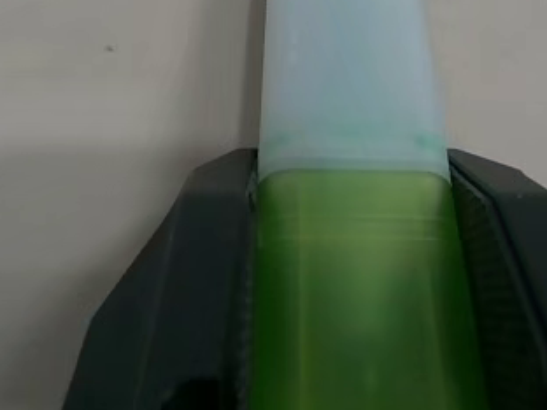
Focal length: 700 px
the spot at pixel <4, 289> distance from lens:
10 centimeters.
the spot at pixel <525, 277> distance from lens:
7 centimeters.
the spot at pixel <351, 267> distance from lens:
8 centimeters.
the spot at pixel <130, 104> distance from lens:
11 centimeters.
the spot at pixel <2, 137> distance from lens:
11 centimeters.
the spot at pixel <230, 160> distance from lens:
10 centimeters.
